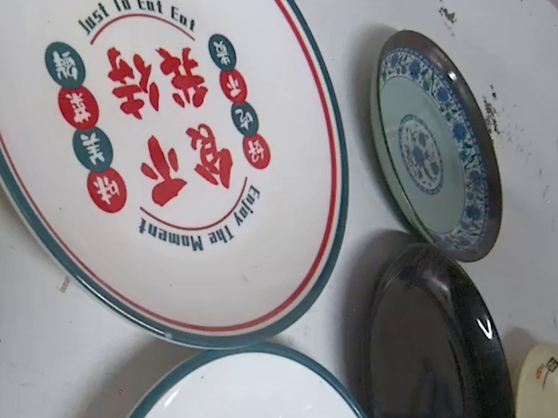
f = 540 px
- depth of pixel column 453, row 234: 41cm
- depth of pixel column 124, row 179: 22cm
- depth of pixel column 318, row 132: 31cm
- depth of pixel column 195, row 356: 20cm
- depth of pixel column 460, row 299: 38cm
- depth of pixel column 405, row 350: 33cm
